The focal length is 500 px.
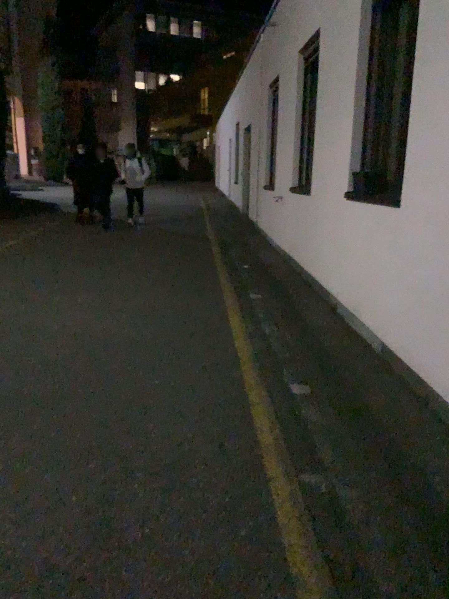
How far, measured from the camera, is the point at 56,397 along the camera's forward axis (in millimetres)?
2979

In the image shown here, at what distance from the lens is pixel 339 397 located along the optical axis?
9.98 ft

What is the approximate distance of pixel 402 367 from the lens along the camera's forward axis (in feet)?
10.4

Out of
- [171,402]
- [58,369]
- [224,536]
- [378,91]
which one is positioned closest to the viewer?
[224,536]

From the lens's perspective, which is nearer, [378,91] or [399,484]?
[399,484]

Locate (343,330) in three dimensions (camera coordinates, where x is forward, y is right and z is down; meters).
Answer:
(4.19, 1.00, 0.31)

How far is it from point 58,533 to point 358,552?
1137mm

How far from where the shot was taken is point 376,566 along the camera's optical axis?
1.81 m

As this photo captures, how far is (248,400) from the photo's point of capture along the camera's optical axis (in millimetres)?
3090

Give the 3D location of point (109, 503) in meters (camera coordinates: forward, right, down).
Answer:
(2.10, -0.48, 0.88)

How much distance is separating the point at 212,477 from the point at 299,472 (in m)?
0.41

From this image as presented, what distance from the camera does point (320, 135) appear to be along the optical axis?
192 inches

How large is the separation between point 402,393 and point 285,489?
3.87ft

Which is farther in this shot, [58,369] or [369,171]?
[369,171]

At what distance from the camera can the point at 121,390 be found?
10.2 feet

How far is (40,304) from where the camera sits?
4.77 m

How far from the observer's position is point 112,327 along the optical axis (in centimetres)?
427

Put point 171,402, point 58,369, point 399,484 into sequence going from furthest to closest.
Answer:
point 58,369, point 171,402, point 399,484

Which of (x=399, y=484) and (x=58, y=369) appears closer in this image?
(x=399, y=484)

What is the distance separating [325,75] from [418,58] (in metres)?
1.98

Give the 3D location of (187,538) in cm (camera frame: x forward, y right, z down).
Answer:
(192, -14, 94)

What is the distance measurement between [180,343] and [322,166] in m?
2.25

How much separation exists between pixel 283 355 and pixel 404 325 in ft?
3.20
